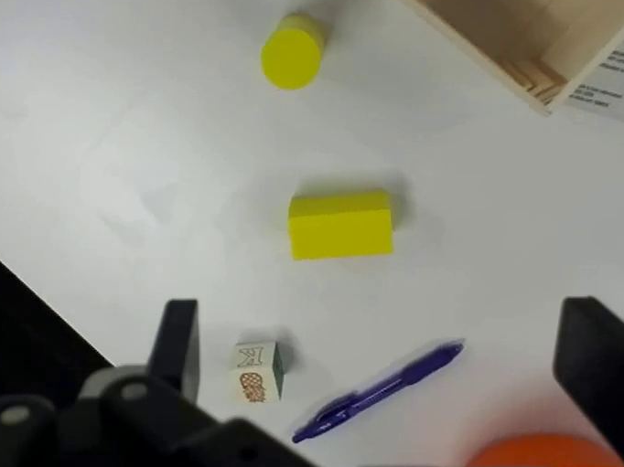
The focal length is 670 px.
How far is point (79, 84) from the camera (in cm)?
40.0
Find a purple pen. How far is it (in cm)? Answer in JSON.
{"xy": [379, 390], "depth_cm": 46.2}
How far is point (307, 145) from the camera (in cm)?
39.8
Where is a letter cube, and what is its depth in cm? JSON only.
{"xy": [257, 372], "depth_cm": 43.0}
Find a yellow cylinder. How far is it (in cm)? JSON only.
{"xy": [293, 56], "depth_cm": 31.9}
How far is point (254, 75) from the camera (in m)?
0.385
